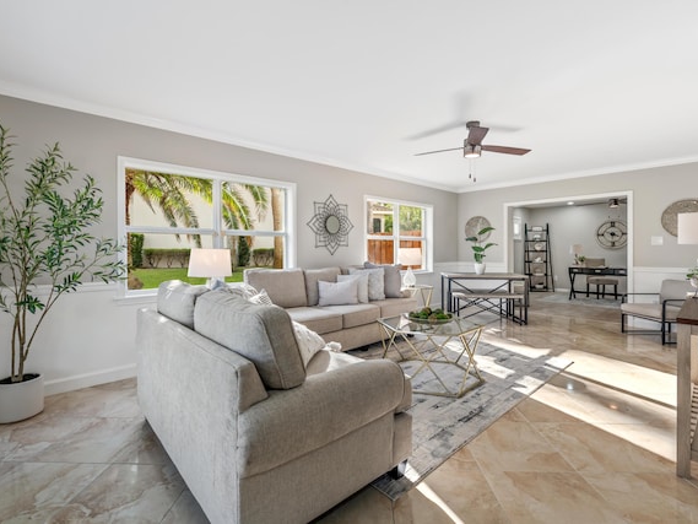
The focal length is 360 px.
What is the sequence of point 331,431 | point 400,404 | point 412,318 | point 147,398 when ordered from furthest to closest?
point 412,318
point 147,398
point 400,404
point 331,431

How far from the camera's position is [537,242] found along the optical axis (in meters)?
9.67

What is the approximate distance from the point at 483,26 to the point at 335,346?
2.04 meters

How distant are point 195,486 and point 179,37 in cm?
242

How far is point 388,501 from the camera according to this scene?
1.65 meters

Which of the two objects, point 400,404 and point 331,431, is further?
point 400,404

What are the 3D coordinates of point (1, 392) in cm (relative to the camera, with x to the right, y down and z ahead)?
(-235, 88, 241)

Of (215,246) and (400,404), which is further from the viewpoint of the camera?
(215,246)

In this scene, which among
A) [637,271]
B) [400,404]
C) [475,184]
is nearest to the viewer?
[400,404]

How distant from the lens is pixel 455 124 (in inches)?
142

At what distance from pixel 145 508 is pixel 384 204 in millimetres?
5185

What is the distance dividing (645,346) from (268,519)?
4.74 meters

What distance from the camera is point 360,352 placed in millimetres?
3994

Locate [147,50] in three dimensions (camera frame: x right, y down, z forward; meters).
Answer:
(-1.29, -1.36, 2.29)

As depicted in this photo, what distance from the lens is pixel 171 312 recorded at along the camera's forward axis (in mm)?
2043

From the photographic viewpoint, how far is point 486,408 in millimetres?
2584

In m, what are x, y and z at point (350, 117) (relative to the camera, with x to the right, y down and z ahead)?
(0.01, -1.40, 3.46)

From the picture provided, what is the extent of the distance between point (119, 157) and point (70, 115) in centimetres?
45

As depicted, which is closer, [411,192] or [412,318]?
[412,318]

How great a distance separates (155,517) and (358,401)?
1.03 meters

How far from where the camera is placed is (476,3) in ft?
6.06

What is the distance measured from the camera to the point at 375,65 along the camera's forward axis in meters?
2.49

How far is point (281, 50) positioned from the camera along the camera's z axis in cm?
231
